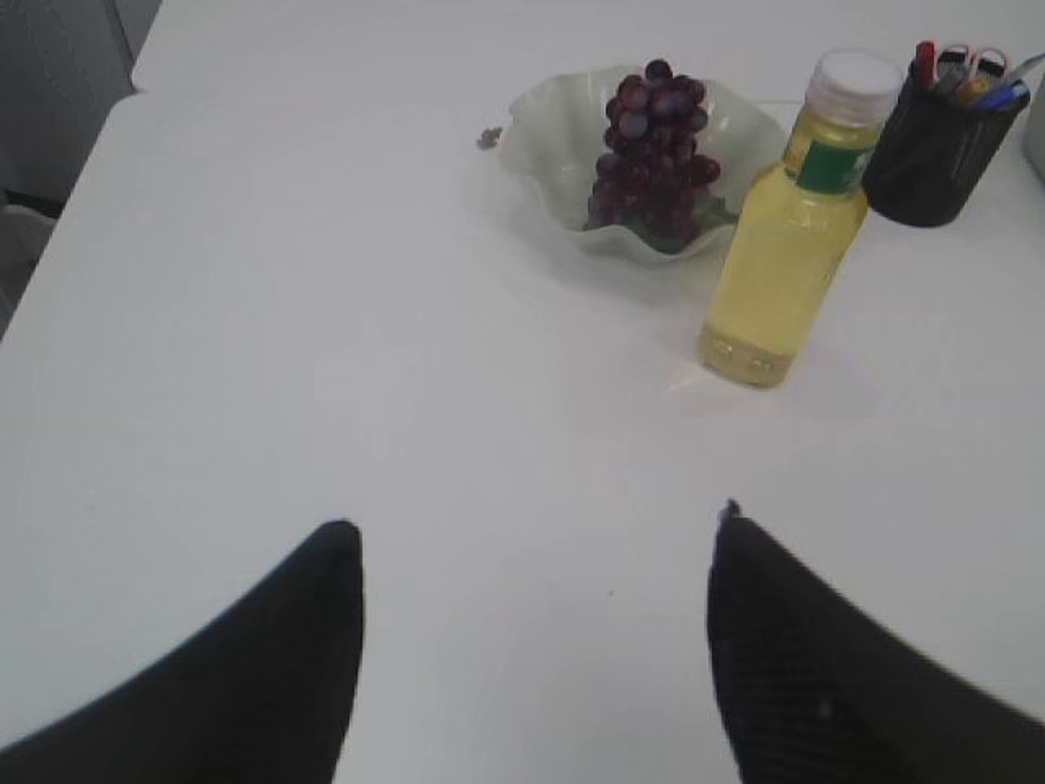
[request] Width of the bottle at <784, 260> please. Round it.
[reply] 2 in.
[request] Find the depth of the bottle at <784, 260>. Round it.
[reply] 17 in.
